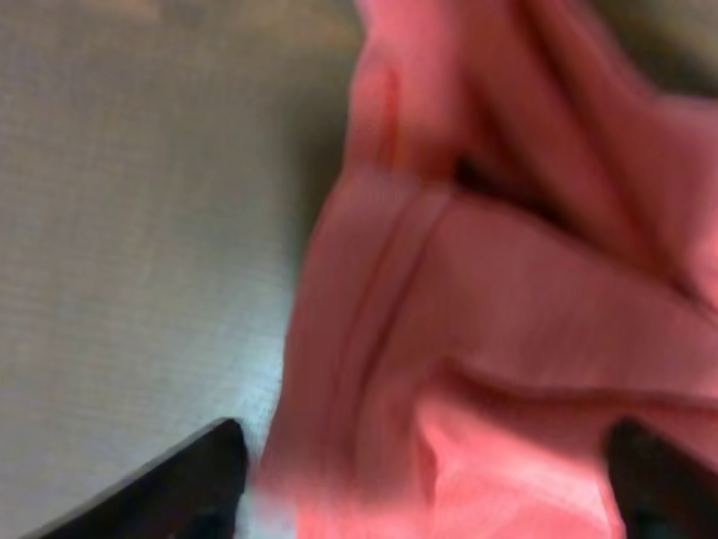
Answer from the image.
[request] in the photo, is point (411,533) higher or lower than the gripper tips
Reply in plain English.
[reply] Point (411,533) is lower in the photo.
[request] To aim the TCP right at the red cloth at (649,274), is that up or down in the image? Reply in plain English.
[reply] Pointing the TCP at the red cloth means moving it in the image up.
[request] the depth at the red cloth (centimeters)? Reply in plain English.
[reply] The red cloth appears at a camera distance of 13.1 centimeters.
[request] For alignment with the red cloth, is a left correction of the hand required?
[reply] no
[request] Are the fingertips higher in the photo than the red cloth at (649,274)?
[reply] No.
